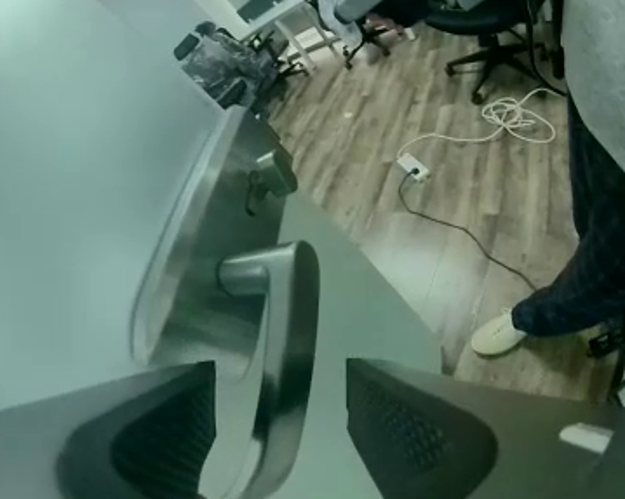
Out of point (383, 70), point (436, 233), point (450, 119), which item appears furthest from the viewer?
point (383, 70)

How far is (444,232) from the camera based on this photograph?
1.048 meters

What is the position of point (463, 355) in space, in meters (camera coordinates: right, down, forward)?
(0.528, 0.369, 0.826)

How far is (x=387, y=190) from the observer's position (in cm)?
129.3

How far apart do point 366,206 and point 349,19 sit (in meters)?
1.138

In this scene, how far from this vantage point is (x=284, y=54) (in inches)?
95.12

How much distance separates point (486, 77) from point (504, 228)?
0.848m

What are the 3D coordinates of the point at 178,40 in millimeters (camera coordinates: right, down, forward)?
(-1504, -2434, 2238)

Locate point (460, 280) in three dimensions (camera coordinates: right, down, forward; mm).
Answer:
(562, 122, 937)

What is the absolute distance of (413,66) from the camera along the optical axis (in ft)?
5.127

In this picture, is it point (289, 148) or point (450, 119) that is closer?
point (450, 119)

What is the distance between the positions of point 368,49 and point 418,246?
2.008m

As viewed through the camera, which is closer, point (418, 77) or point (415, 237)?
point (415, 237)

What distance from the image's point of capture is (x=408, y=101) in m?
1.460

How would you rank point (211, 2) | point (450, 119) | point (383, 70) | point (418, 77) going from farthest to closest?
1. point (211, 2)
2. point (383, 70)
3. point (418, 77)
4. point (450, 119)

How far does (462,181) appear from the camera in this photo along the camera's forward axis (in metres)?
1.085

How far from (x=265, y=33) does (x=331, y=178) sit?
2.210m

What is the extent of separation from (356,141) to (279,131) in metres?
0.918

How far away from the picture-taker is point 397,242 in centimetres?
114.9

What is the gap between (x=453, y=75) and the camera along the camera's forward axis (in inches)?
52.65

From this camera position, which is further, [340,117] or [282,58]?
[282,58]

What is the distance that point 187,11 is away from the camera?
216.5 cm

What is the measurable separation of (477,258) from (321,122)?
4.918 feet
